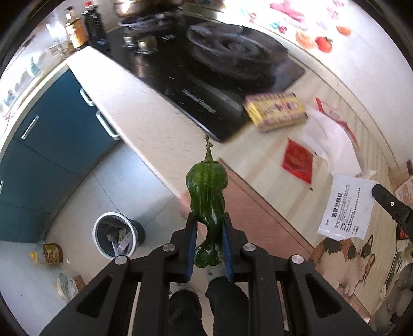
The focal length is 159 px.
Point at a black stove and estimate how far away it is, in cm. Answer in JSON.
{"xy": [219, 75], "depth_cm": 30.4}
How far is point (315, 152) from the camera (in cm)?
25.5
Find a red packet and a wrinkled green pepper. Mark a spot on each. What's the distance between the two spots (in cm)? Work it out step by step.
Red packet: pixel (296, 161), depth ≈ 24.9 cm
Wrinkled green pepper: pixel (206, 191), depth ≈ 10.5 cm
Gap across the image ≈ 16.3 cm
Depth gap = 24.9 − 10.5 = 14.4 cm
Total distance = √(gap across the image² + depth gap²) = √(16.3² + 14.4²) = 21.7 cm
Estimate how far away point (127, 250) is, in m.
0.69
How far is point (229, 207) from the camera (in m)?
0.22
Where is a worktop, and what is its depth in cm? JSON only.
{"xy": [145, 113], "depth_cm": 26.5}
